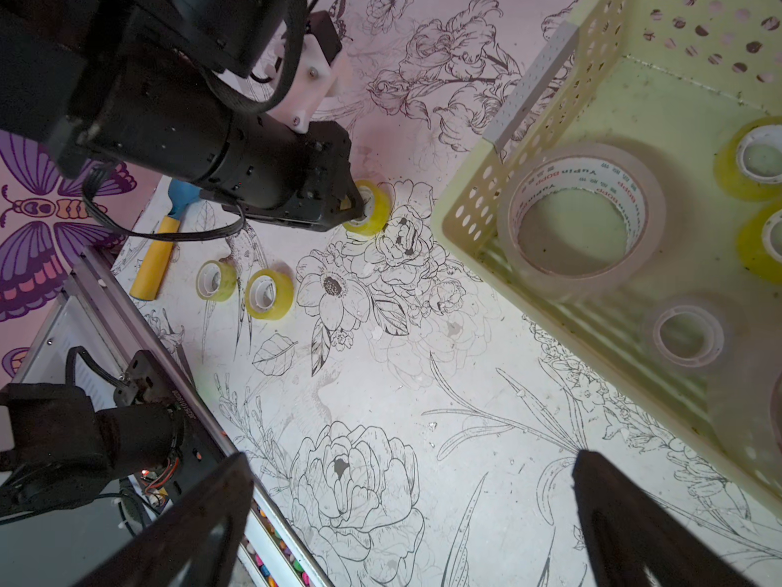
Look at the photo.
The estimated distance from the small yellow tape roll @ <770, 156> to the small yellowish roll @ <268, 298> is 418 mm.
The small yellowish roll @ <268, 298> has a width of 52 mm.
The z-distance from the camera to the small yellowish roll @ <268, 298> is 353 mm.
